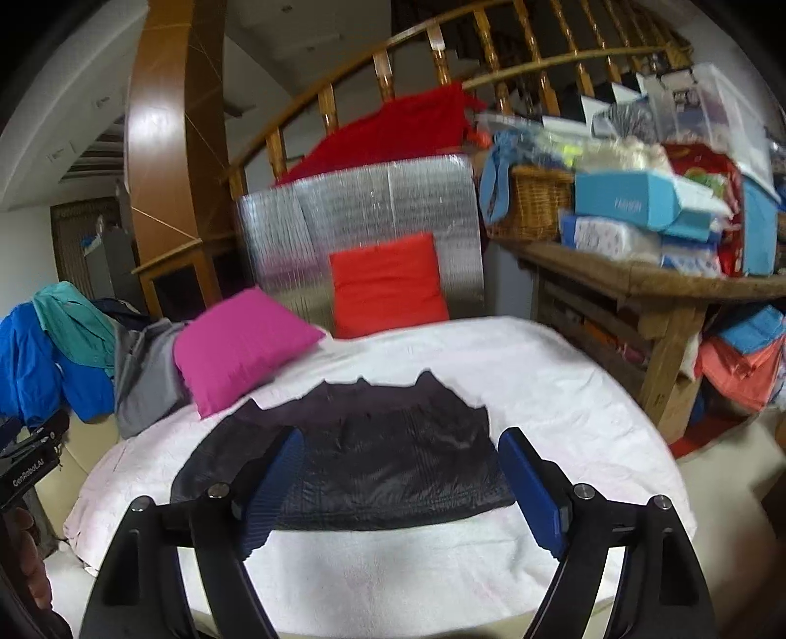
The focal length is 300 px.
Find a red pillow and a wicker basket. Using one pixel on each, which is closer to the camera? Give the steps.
Red pillow: pixel (386, 285), depth ≈ 104.8 cm
Wicker basket: pixel (539, 191), depth ≈ 65.3 cm
Compare the depths: 65.3 < 104.8
Answer: wicker basket
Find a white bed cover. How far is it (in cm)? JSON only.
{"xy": [413, 582], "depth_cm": 26.3}
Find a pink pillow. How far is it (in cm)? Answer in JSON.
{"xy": [236, 344], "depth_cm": 68.7}
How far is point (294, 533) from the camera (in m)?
0.33
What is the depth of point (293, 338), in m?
0.73
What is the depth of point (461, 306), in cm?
120.9
